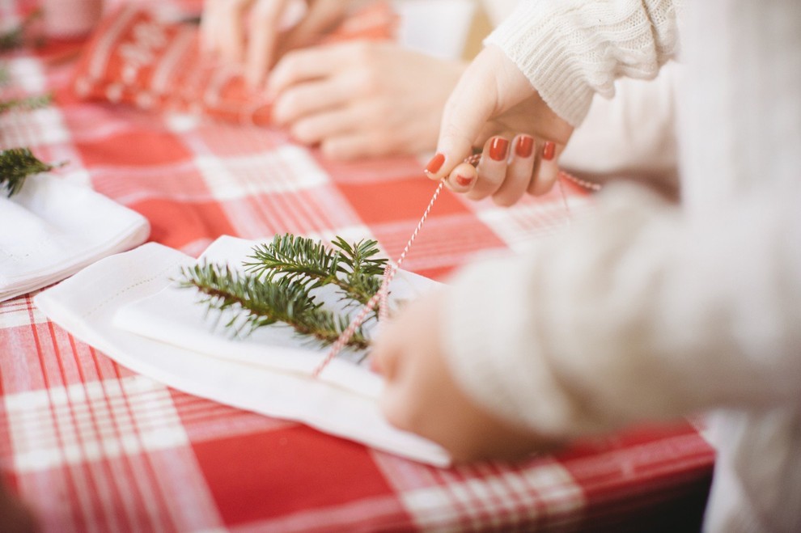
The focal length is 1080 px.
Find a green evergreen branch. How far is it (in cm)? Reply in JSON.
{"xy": [266, 304], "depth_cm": 64.3}
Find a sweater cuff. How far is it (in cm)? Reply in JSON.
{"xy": [501, 350], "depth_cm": 51.5}
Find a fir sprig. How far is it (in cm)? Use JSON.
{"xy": [291, 286], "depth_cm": 66.7}
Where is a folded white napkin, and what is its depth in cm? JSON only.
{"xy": [215, 357], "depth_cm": 64.7}
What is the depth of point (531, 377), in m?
0.511
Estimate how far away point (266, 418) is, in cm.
62.2
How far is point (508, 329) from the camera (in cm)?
51.2
